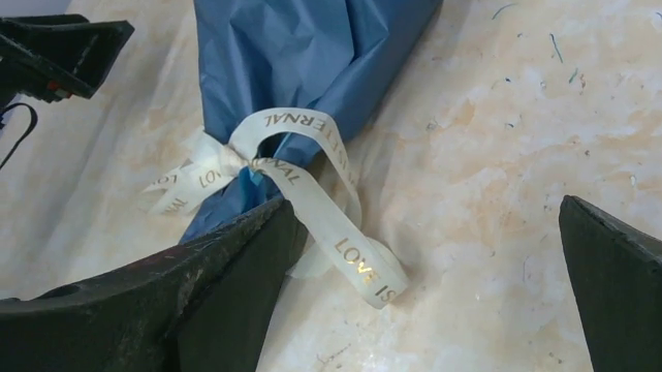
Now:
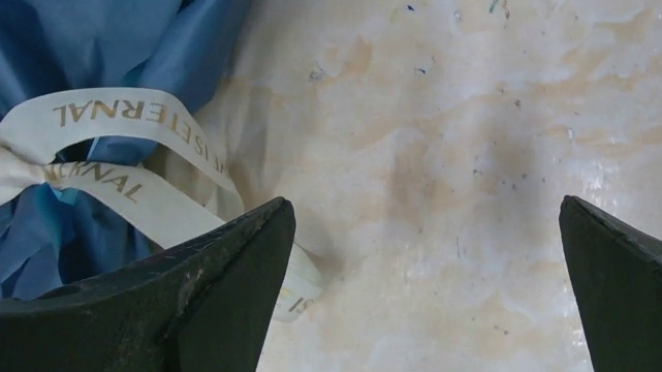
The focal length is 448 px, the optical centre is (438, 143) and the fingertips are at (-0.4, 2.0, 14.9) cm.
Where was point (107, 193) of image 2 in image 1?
[279, 176]
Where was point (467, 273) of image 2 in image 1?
[529, 296]
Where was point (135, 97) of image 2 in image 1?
[310, 114]
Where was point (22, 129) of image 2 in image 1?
[244, 135]
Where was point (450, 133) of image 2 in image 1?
[528, 174]
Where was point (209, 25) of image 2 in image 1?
[362, 75]
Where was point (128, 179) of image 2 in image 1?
[293, 171]
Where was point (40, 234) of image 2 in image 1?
[233, 206]
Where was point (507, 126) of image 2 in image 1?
[577, 171]
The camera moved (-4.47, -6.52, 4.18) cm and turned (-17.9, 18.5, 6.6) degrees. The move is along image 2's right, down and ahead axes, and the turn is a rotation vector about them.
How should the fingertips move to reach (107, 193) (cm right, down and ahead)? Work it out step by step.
In image 1: (279, 176)
Lens distortion: small
Corrected for the turn = (279, 176) rotated by (17.9, -18.5, -6.6) degrees = (78, 58)
Disparity in y = 58 − 193 = -135 px
Pixels from centre = 58 − 143 = -85 px
Depth = (focal length × move down − pixels from centre × move ahead) / disparity = (448 × (-6.52) − (-85) × 4.18) / (-135) = (-2920.96 − (-355.3)) / (-135) = -2565.66 / (-135) = 19.0 cm
Right of the camera ≈ -14.2 cm
Down from the camera ≈ 2.2 cm
From the fingertips = (right, down, depth) − fingertips = (-14.2, 2.2, 19.0) − (-0.4, 2.0, 14.9) = (-13.8, 0.2, 4.1) cm
Would the fingertips close on that exact spot? no
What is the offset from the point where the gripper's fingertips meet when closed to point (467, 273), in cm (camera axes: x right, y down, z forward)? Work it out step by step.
In image 1: (529, 296)
Lens distortion: small
Corrected for the turn = (529, 296) rotated by (17.9, -18.5, -6.6) degrees = (389, 146)
Disparity in y = 146 − 273 = -127 px
Pixels from centre = 146 − 143 = 3 px
Depth = (focal length × move down − pixels from centre × move ahead) / disparity = (448 × (-6.52) − 3 × 4.18) / (-127) = (-2920.96 − 12.54) / (-127) = -2933.5 / (-127) = 23.1 cm
Right of the camera = (x − centre x) × depth / focal length = (467 − 438) × 23.1 / 448 = 1.5 cm
Down from the camera = (y − centre y) × depth / focal length = (273 − 143) × 23.1 / 448 = 6.7 cm
From the fingertips = (right, down, depth) − fingertips = (1.5, 6.7, 23.1) − (-0.4, 2.0, 14.9) = (1.9, 4.7, 8.2) cm
Would the fingertips close on that exact spot? no
